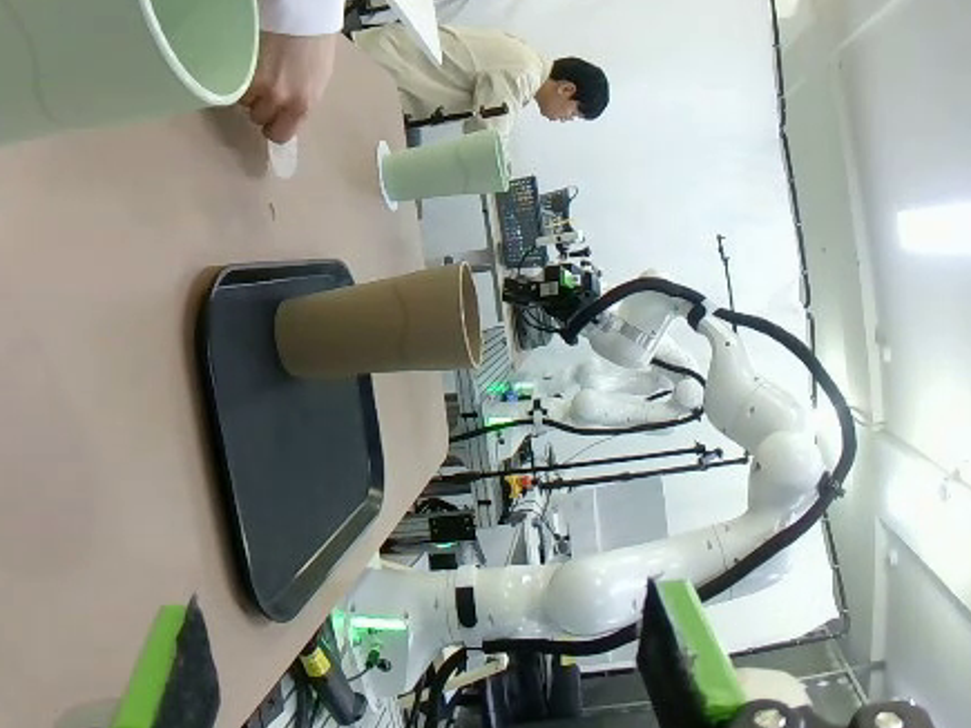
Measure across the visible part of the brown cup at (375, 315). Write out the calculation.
Actual span ≈ 6.9 cm
Opposite edges: (372, 282), (382, 371)
Span in pixels = √((382 − 372)² + (371 − 282)²) = 90 px
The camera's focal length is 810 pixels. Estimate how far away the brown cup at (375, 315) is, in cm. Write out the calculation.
Depth = focal length × actual span / span in pixels = 810 × 6.9 / 90 = 62.1 cm
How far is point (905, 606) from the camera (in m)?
3.37
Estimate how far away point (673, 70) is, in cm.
344.0
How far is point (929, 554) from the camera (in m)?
3.13
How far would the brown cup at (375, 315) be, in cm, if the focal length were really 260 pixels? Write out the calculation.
Depth = focal length × actual span / span in pixels = 260 × 6.9 / 90 = 19.9 cm
